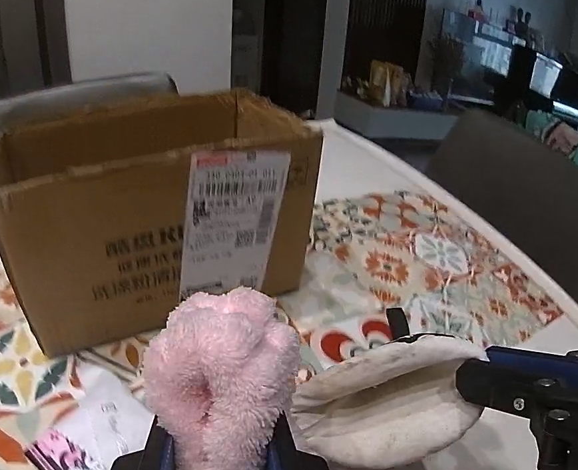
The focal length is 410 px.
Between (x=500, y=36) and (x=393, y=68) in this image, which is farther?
(x=500, y=36)

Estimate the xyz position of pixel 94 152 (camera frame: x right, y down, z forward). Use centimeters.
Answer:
(-17.6, -8.4, 34.8)

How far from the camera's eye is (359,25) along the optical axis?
247.8 centimetres

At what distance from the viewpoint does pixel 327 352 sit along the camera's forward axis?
32.4 cm

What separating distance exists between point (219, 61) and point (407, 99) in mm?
1554

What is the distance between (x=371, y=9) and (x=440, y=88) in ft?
2.49

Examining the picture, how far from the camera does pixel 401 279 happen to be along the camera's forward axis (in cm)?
42.1

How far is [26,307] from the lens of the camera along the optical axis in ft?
0.78

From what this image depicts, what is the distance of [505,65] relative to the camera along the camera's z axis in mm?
3199

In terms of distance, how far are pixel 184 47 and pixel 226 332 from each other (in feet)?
4.93

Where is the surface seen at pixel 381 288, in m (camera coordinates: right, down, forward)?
(0.094, 0.051, 0.403)

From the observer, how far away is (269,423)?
9.4 cm

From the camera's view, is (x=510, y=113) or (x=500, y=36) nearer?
(x=510, y=113)

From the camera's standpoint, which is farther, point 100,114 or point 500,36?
point 500,36

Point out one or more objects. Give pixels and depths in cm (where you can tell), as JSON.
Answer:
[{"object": "fluffy pink band", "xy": [224, 390]}, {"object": "small pink packet", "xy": [63, 456], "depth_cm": 18.6}, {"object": "open cardboard box", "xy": [143, 237], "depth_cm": 26.2}, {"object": "mitt", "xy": [383, 405], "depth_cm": 17.5}]

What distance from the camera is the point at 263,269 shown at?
338 mm

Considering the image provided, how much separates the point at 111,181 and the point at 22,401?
0.18 m

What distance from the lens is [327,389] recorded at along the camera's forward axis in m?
0.18
